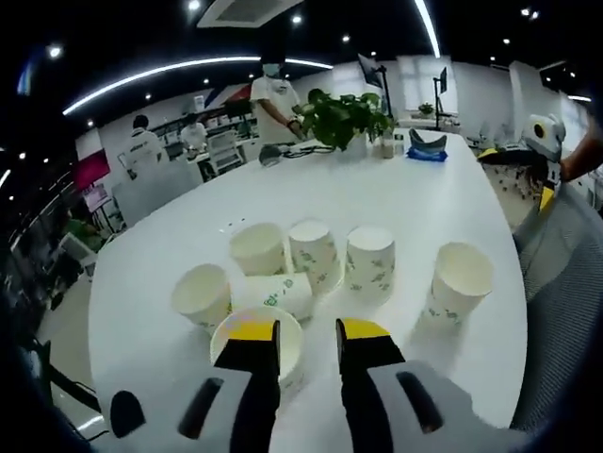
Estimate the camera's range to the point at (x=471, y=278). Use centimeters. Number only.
13
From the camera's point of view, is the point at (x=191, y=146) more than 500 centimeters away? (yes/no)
No.
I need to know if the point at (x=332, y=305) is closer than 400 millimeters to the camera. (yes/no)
Yes.
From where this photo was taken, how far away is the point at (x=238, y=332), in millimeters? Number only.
88
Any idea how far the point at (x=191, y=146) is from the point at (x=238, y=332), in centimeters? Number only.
407
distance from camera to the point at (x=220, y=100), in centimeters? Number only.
455
